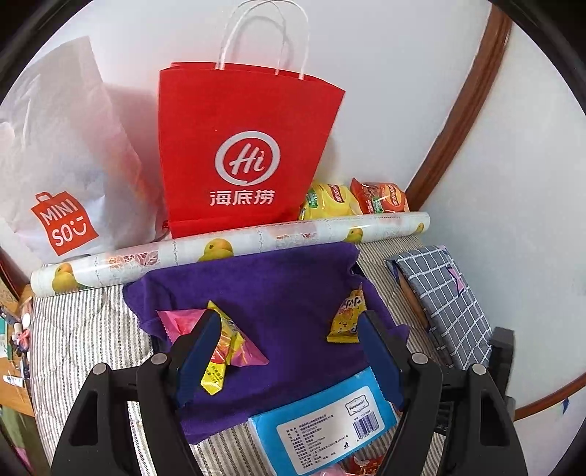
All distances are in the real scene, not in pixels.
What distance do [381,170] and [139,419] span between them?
0.72 m

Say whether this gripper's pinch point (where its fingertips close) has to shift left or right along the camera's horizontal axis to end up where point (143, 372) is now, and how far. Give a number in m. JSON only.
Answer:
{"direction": "left", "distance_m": 0.053}

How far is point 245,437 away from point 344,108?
0.56 m

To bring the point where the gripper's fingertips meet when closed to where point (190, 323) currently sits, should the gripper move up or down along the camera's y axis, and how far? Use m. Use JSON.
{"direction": "down", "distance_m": 0.038}

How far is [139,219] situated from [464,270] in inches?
32.49

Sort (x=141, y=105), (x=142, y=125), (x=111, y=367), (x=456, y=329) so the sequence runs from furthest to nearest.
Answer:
(x=456, y=329), (x=142, y=125), (x=141, y=105), (x=111, y=367)

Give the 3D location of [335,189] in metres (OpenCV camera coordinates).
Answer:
(0.102, -0.145, 0.472)

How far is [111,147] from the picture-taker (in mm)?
179

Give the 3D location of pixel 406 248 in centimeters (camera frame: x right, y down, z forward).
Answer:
(29.5, -1.8, 51.4)

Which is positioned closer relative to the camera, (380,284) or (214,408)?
(214,408)

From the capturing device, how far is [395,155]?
526mm

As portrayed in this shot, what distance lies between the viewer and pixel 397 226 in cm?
46.9

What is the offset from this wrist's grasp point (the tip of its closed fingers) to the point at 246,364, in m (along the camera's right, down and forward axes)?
(-0.048, 0.089, 0.101)

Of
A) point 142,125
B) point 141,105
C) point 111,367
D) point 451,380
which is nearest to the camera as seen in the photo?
point 451,380

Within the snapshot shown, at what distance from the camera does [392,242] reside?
0.51 m

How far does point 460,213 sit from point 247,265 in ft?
2.10

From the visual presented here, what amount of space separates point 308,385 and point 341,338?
8.4 centimetres

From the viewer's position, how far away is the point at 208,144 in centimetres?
23.3

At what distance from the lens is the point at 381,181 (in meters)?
0.59

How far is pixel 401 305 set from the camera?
0.39m

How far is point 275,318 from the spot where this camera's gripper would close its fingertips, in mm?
188

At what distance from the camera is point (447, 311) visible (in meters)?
0.37

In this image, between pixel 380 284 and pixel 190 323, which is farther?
pixel 380 284

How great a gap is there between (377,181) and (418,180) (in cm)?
17.5

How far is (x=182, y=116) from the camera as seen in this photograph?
19.1cm

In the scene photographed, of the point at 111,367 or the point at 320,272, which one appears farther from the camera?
the point at 320,272

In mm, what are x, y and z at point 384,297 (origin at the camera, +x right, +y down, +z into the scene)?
(180, 80, 394)
